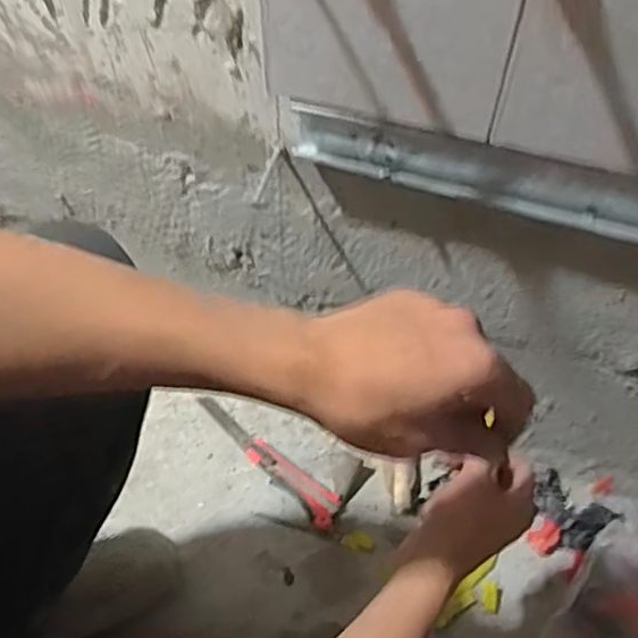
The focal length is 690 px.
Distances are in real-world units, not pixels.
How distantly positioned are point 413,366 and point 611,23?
0.683 feet

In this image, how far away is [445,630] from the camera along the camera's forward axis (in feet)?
2.103

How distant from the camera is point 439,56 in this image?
0.432m

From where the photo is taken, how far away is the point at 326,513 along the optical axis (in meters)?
0.693

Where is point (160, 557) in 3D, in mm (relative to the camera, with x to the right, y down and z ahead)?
(-153, 230, 624)

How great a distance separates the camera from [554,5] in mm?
395

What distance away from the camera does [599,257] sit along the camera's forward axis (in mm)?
508

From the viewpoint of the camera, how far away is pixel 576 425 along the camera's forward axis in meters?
0.653

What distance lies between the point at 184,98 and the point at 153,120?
0.134 feet

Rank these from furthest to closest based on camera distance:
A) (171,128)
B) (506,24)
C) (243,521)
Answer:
1. (243,521)
2. (171,128)
3. (506,24)

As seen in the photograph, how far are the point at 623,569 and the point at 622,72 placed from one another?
1.406 feet

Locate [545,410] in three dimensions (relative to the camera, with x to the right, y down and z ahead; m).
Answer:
(0.210, 0.091, 0.661)

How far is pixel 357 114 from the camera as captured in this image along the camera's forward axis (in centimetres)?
48.1

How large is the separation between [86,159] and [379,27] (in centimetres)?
30.7

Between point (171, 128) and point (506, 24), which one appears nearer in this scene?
point (506, 24)

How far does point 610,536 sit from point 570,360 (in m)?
0.192

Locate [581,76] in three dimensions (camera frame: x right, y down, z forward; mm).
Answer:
(137, -122, 414)

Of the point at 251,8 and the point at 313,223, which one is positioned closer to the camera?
the point at 251,8

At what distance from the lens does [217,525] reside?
2.281 feet

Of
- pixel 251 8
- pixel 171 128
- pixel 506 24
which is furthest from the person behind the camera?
pixel 171 128

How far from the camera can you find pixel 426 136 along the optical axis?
506 millimetres

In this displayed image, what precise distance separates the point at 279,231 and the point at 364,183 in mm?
111

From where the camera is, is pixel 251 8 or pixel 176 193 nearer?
pixel 251 8
